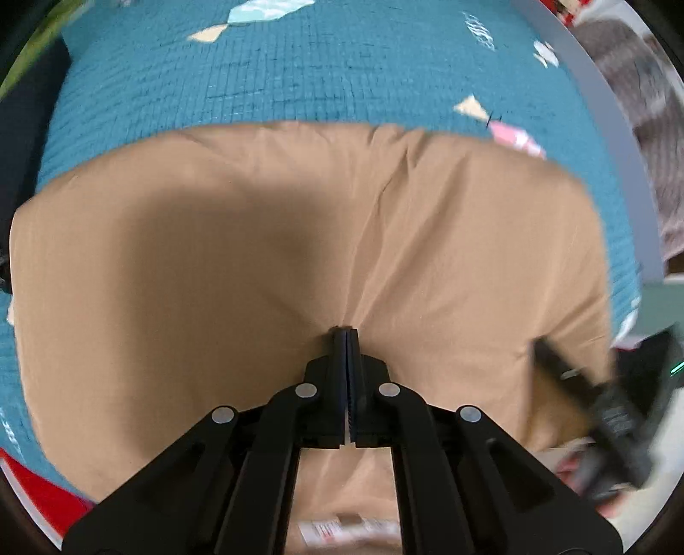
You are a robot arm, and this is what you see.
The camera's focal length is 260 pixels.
can see the large tan garment - yes
the teal quilted bedspread near (299, 68) z-depth - 17.3 centimetres
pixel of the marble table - can't see any marble table
Euclidean distance the spot at (431, 100) to the spot at (348, 217) - 16.5 centimetres
